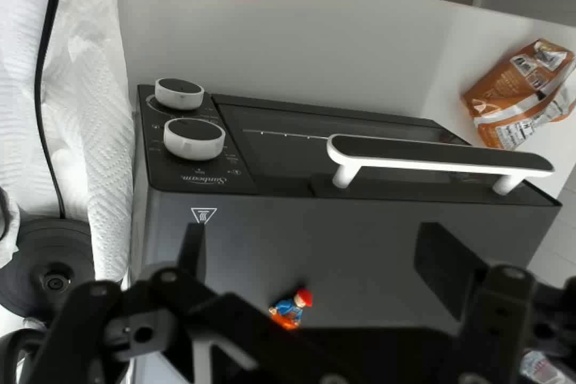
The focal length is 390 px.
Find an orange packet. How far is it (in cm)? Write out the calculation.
Position in the image: (517, 96)
Endpoints: (503, 58), (545, 123)
Size in pixels = sqrt((545 - 503)^2 + (123 - 58)^2) = 77 px
Actual size ≈ 9.6 cm
Distance from the camera = focal length * actual size / size in pixels = 390 * 9.6 / 77 = 48.6 cm
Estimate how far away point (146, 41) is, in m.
0.386
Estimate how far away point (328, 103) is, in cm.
47.1
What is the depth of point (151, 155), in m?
0.268
